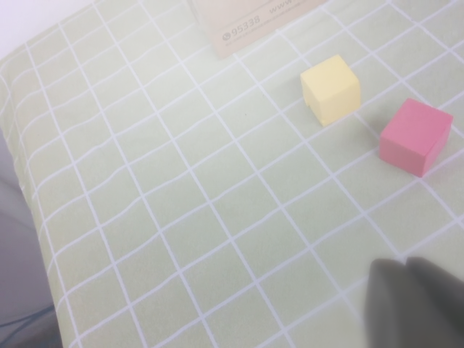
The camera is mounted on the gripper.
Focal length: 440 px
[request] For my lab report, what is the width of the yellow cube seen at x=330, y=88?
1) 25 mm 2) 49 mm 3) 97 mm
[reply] 2)
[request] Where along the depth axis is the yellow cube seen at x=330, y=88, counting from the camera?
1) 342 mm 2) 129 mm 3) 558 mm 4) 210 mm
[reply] 1)
